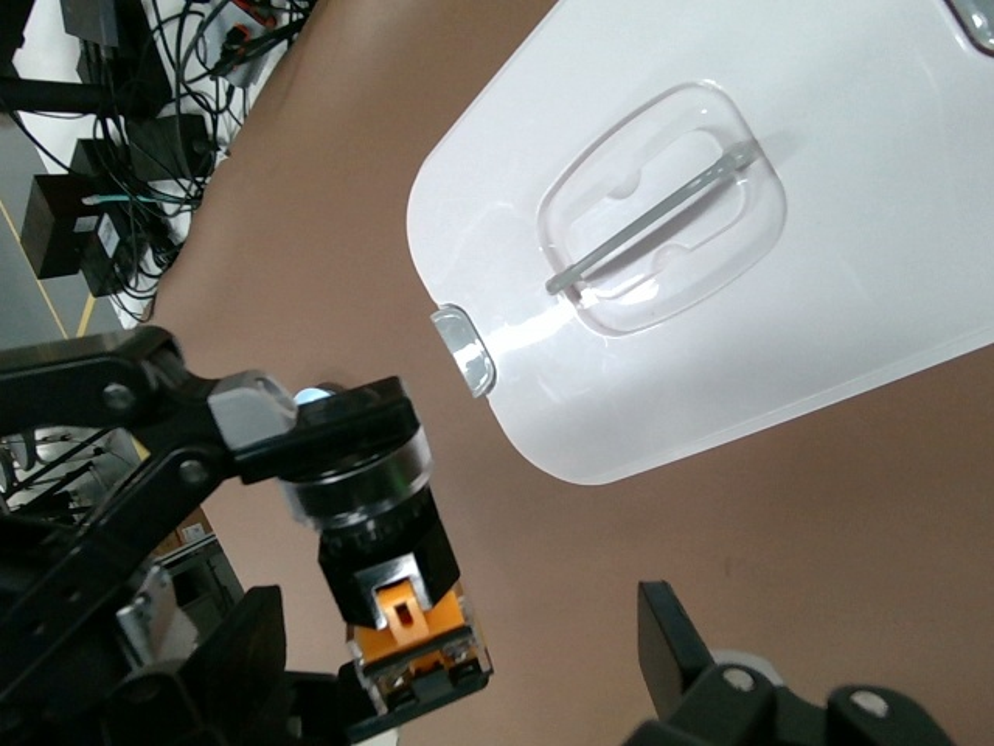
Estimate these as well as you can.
Query: What about the switch at pixel (407, 610), within 2 cm of the jaw tips?
(a) No (b) Yes
Result: (a) No
